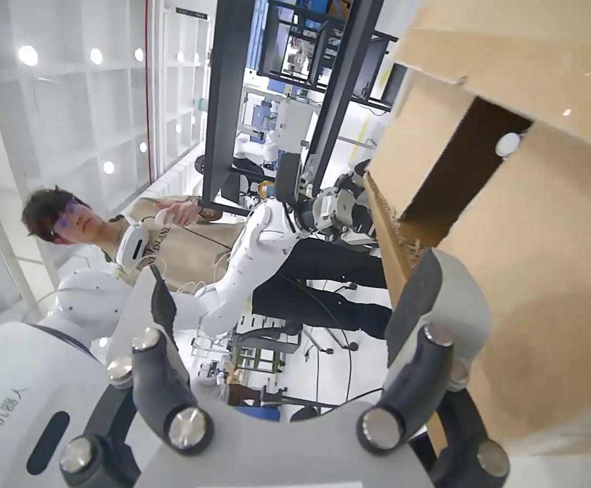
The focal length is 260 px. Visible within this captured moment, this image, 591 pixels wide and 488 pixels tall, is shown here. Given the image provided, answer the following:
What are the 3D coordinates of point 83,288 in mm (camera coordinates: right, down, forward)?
(-371, 79, 445)

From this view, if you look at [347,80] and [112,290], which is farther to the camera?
[347,80]

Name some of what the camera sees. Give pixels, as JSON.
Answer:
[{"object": "cardboard box", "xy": [551, 250]}]

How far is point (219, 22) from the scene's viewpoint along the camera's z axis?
567 mm

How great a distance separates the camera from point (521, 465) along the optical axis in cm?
22.4

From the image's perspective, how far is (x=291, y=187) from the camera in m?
0.364

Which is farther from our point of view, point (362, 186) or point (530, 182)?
point (362, 186)

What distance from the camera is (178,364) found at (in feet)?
0.259

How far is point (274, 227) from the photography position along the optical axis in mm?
506

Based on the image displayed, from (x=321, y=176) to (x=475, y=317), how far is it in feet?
2.300

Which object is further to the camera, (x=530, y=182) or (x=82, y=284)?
(x=82, y=284)

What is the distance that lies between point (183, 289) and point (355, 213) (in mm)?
696

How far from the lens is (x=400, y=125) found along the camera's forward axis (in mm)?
279

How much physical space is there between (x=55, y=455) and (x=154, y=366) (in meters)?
0.362

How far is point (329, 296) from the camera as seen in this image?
38.04 inches

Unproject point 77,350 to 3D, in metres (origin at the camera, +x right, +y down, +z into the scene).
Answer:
(-0.319, 0.157, 0.370)

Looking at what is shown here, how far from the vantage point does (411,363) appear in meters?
0.071

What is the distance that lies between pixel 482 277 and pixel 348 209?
29.1 centimetres
